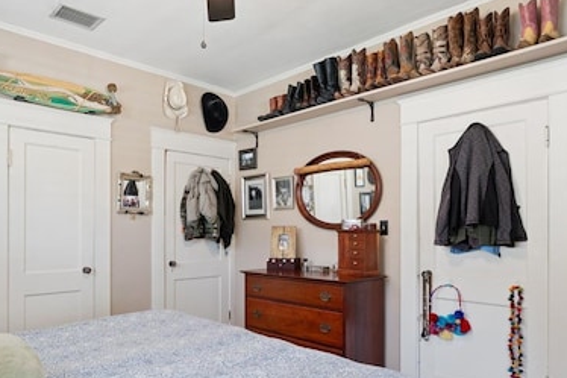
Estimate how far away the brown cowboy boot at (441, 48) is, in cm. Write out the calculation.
Edge pixels: (440, 25), (440, 70)
Actual size ≈ 28.4 cm
Size in pixels = 70 - 25 = 45 px
Focal length ≈ 410 px
Depth = focal length × actual size / size in pixels = 410 × 28.4 / 45 = 258.8 cm
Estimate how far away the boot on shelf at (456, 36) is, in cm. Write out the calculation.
Edge pixels: (456, 13), (456, 66)
Actual size ≈ 32.4 cm
Size in pixels = 66 - 13 = 53 px
Depth = focal length × actual size / size in pixels = 410 × 32.4 / 53 = 250.6 cm
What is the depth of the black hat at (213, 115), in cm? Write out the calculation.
Edge pixels: (210, 91), (218, 132)
Actual size ≈ 39.8 cm
Size in pixels = √((218 - 210)² + (132 - 91)²) = 42 px
Depth = focal length × actual size / size in pixels = 410 × 39.8 / 42 = 388.5 cm
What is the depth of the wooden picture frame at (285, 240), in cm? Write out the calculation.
Edge pixels: (283, 225), (283, 259)
Actual size ≈ 29.0 cm
Size in pixels = 259 - 225 = 34 px
Depth = focal length × actual size / size in pixels = 410 × 29.0 / 34 = 349.7 cm
